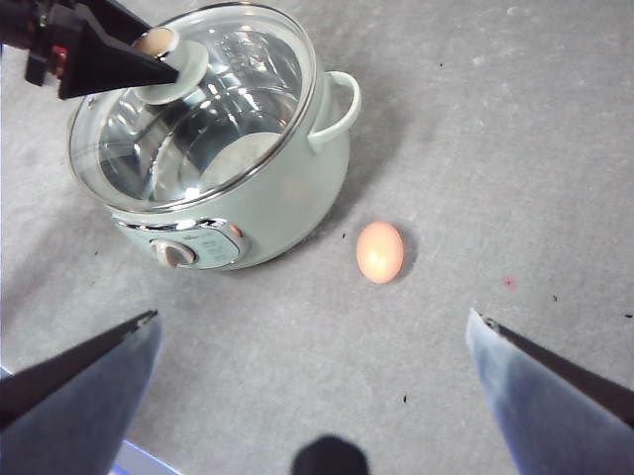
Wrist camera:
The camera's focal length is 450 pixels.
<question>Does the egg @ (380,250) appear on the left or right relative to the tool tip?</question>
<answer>right</answer>
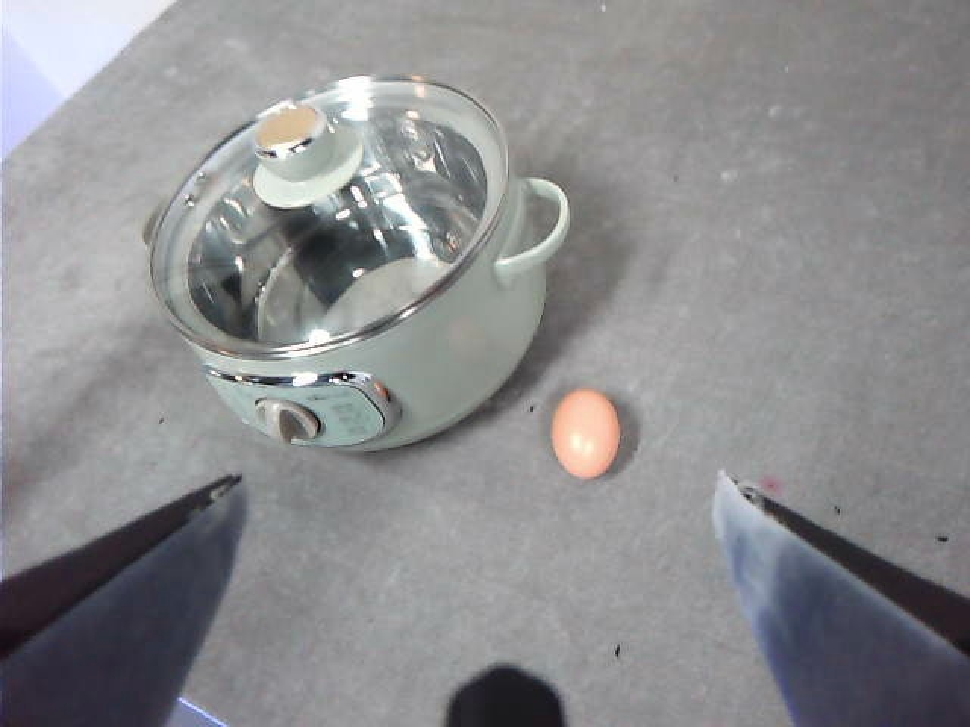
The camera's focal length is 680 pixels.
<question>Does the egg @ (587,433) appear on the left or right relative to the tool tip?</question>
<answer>right</answer>
